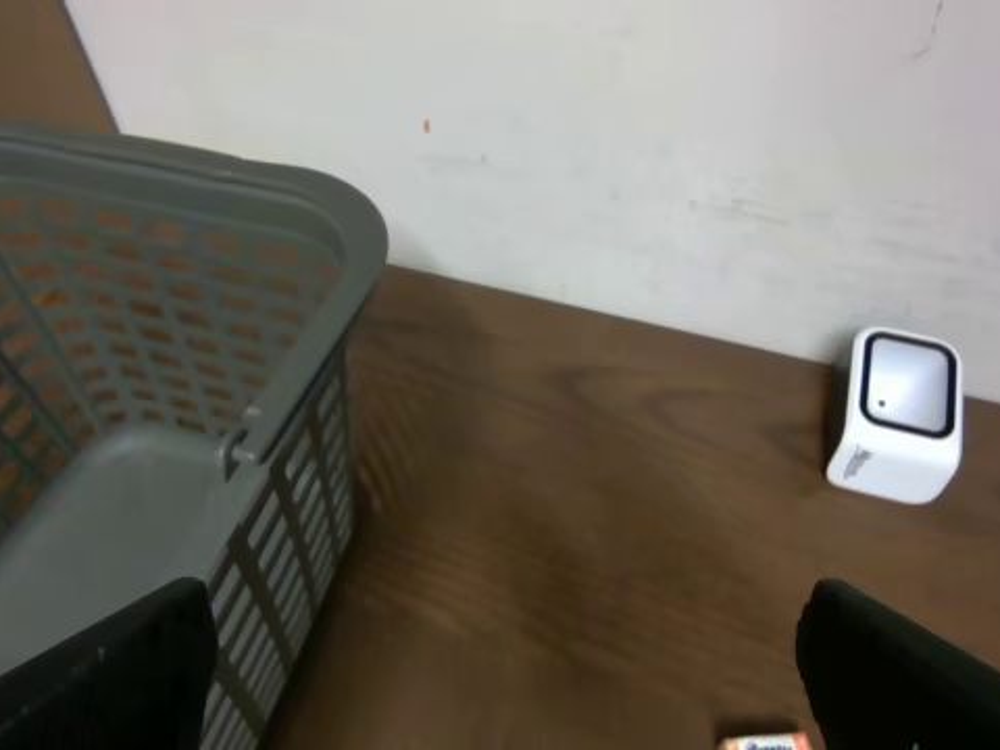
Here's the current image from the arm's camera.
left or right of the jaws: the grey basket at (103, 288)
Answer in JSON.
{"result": "left"}

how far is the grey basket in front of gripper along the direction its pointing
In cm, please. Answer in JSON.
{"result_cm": 35.4}

